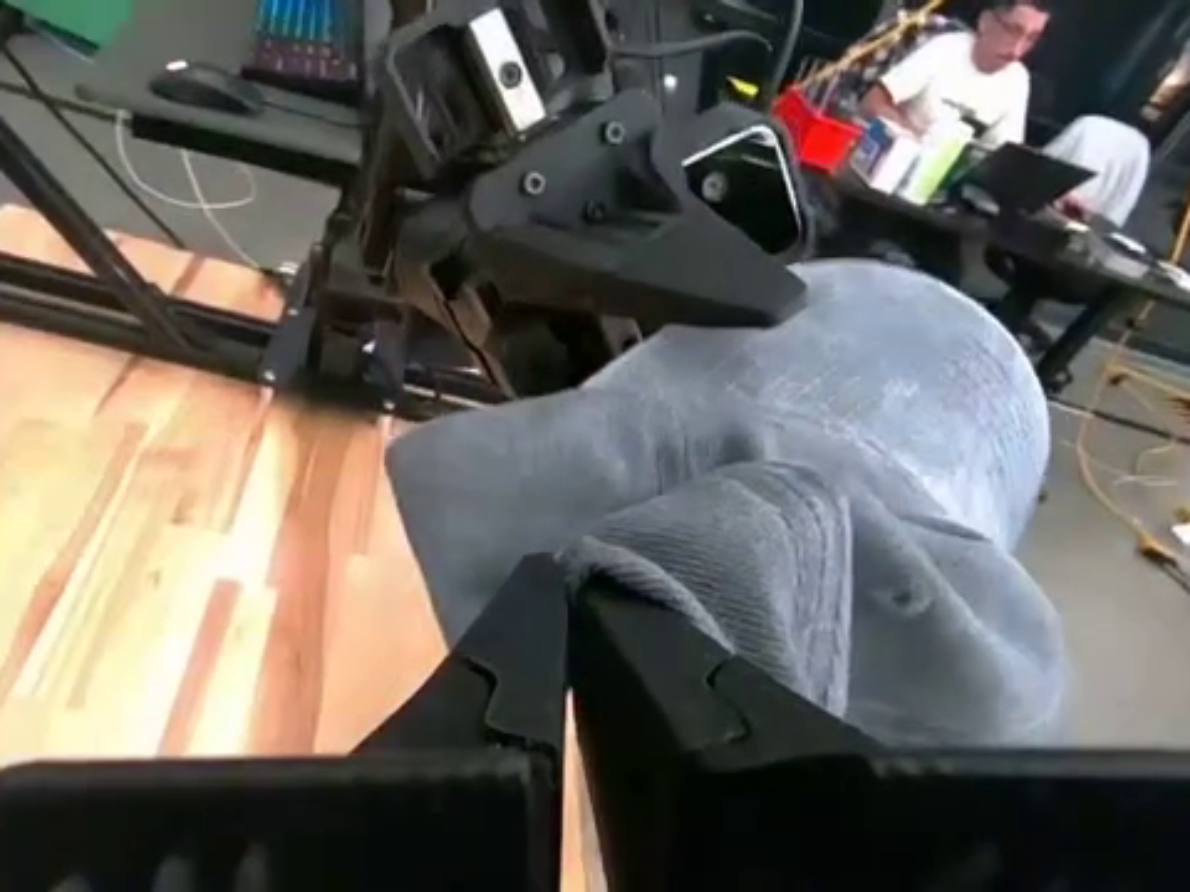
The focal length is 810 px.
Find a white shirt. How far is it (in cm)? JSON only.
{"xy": [938, 83], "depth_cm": 244.2}
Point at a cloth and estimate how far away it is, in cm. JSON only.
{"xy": [844, 442], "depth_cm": 13.1}
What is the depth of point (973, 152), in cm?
223.5
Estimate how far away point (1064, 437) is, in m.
3.214
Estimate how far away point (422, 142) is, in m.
0.184
